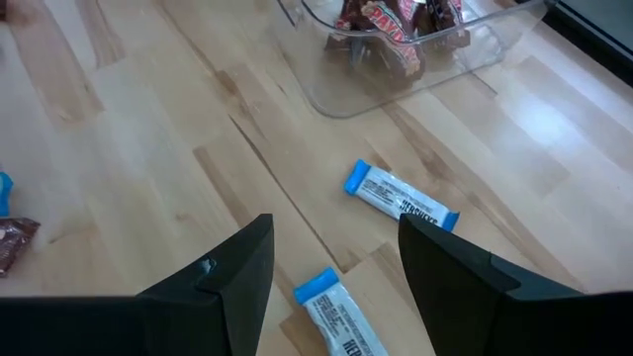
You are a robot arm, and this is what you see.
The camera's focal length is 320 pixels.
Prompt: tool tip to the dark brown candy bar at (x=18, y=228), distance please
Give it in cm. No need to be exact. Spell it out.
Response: twenty-five centimetres

